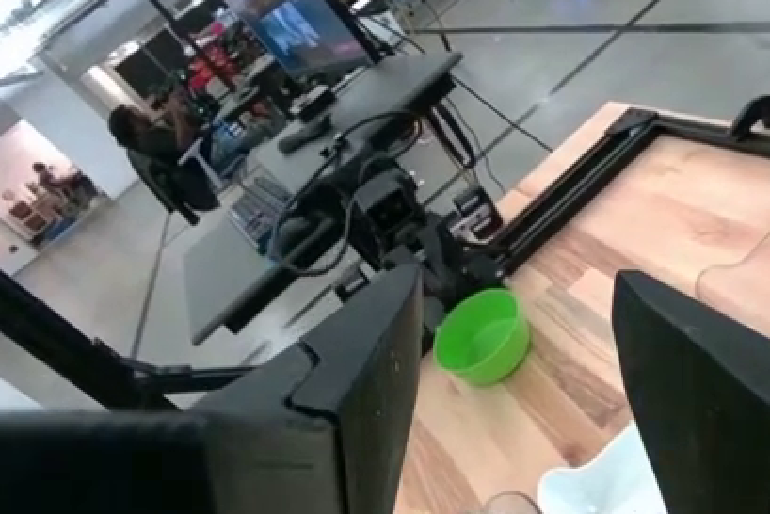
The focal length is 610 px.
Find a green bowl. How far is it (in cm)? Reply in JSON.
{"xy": [482, 339], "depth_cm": 75.0}
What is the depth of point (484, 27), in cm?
521.5
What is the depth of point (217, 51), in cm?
497.9
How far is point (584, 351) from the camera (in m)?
0.655
